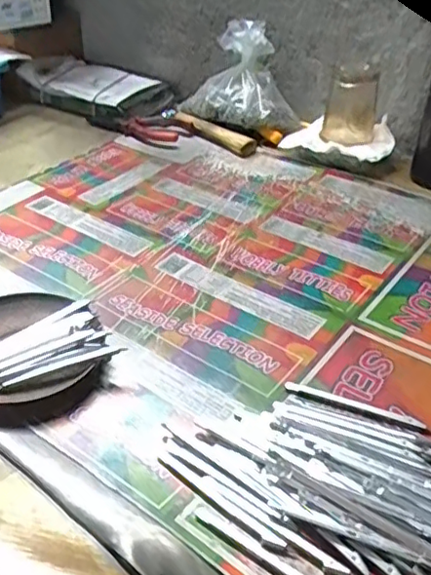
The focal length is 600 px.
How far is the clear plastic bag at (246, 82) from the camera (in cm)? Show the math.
Edges: (179, 107), (291, 108)
True span ≈ 14.0 cm
Span in pixels = √((291 − 179)² + (108 − 107)²) = 112 px
Distance = focal length × true span / span in pixels = 600 × 14.0 / 112 = 75.0 cm
